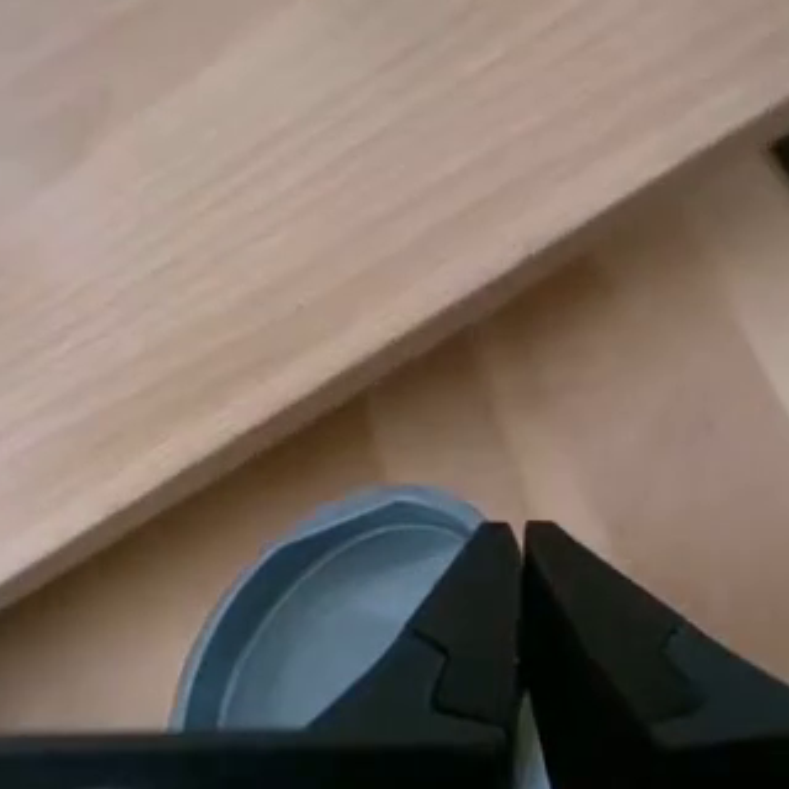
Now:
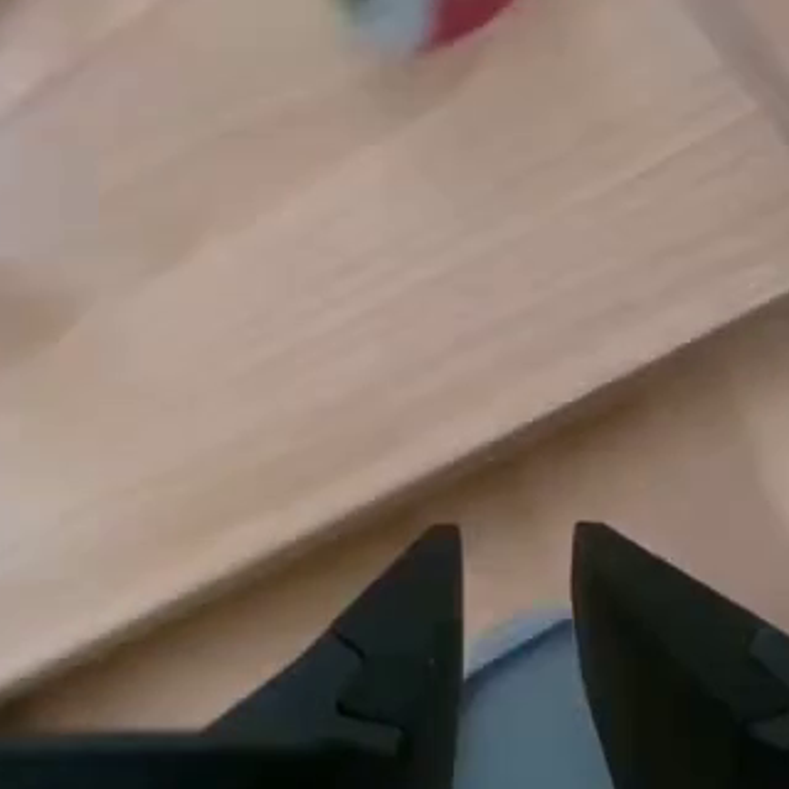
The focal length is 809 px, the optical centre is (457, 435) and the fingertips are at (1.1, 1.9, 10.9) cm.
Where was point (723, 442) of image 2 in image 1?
[698, 311]
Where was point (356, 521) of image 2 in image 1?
[291, 419]
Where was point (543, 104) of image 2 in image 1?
out of view
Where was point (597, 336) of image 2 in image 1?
[540, 191]
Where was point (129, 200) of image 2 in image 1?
[22, 96]
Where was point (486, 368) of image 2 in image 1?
[415, 234]
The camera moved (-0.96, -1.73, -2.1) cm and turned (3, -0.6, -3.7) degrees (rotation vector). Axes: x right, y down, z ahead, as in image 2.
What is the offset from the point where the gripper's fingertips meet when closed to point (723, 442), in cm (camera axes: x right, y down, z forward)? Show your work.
Same point in image 1: (698, 311)
Lens distortion: small
With the camera's turn undone = (698, 311) rotated by (-3, 0.6, 3.7) degrees = (712, 370)
Parallax in y = 370 − 442 = -72 px
Pixels from centre = 370 − 435 = -65 px
Depth = (focal length × move down − pixels from centre × move ahead) / parallax = (809 × (-1.73) − (-65) × (-2.1)) / (-72) = (-1399.57 − 136.5) / (-72) = -1536.07 / (-72) = 21.3 cm
Right of the camera = (x − centre x) × depth / focal length = (723 − 457) × 21.3 / 809 = 7.0 cm
Down from the camera = (y − centre y) × depth / focal length = (442 − 435) × 21.3 / 809 = 0.2 cm
From the fingertips = (right, down, depth) − fingertips = (7.0, 0.2, 21.3) − (1.1, 1.9, 10.9) = (5.9, -1.7, 10.4) cm
Between the fingers? no
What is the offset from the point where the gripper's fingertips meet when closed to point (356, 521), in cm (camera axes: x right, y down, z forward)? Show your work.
Same point in image 1: (291, 419)
Lens distortion: small
With the camera's turn undone = (291, 419) rotated by (-3, 0.6, 3.7) degrees = (300, 451)
Parallax in y = 451 − 521 = -70 px
Pixels from centre = 451 − 435 = 16 px
Depth = (focal length × move down − pixels from centre × move ahead) / parallax = (809 × (-1.73) − 16 × (-2.1)) / (-70) = (-1399.57 − (-33.6)) / (-70) = -1365.97 / (-70) = 19.5 cm
Right of the camera = (x − centre x) × depth / focal length = (356 − 457) × 19.5 / 809 = -2.4 cm
Down from the camera = (y − centre y) × depth / focal length = (521 − 435) × 19.5 / 809 = 2.1 cm
From the fingertips = (right, down, depth) − fingertips = (-2.4, 2.1, 19.5) − (1.1, 1.9, 10.9) = (-3.5, 0.2, 8.6) cm
Between the fingers? no
